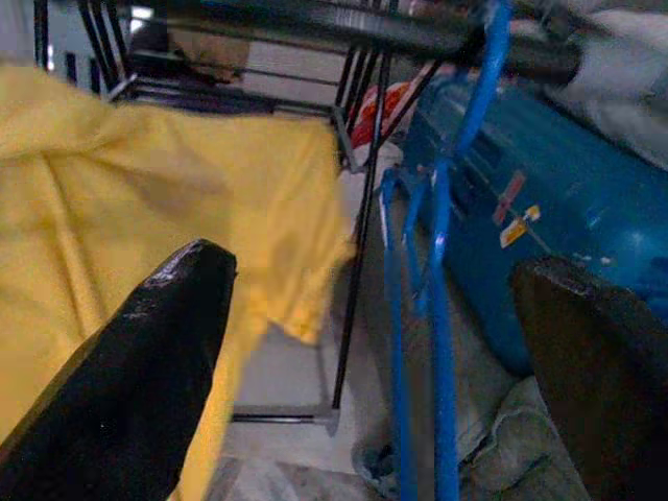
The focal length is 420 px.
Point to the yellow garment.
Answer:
(137, 209)

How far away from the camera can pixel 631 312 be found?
0.234ft

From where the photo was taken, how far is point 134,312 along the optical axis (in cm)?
6.8

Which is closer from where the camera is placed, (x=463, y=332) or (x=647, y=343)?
(x=647, y=343)

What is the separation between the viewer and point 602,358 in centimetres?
7.0

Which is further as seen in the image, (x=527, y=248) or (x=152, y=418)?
(x=527, y=248)

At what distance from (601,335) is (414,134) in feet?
2.67

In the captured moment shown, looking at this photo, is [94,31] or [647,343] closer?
[647,343]

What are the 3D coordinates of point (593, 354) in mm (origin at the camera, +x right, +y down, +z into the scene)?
(44, 18, 72)

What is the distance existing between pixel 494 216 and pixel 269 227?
14.85 inches

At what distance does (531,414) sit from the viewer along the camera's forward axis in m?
0.45

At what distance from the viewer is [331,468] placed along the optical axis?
81.4 centimetres

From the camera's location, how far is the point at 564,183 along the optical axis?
47.0 centimetres

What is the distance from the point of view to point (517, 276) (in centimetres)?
9.8

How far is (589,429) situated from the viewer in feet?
0.24

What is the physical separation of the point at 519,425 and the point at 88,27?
3.037 ft

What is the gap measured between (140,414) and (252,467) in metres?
0.83

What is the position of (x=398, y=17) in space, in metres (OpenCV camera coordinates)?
(0.024, -0.090, 0.166)
